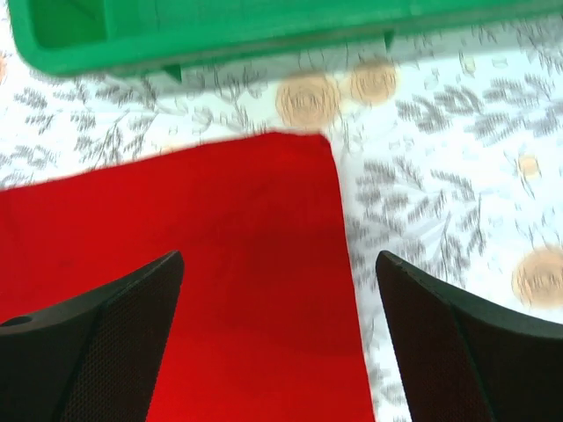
Operator: In this picture, how far from the camera is the spot at pixel column 220, row 242?
(A) 82.7 centimeters (B) 43.1 centimeters (C) 11.7 centimeters (D) 22.5 centimeters
Robot: D
Operator: please estimate depth for the spot at pixel column 538, row 64
(A) 199.2 centimeters (B) 42.7 centimeters (C) 19.8 centimeters (D) 92.3 centimeters
Robot: C
Operator: What distance separates the spot at pixel column 226, row 156 from the camera?
(A) 6.8 centimeters (B) 12.2 centimeters (C) 22.2 centimeters
Robot: C
Operator: Camera distance of the spot at pixel column 264, row 241?
(A) 5.6 centimeters (B) 8.9 centimeters (C) 22.3 centimeters (D) 14.1 centimeters
Robot: C
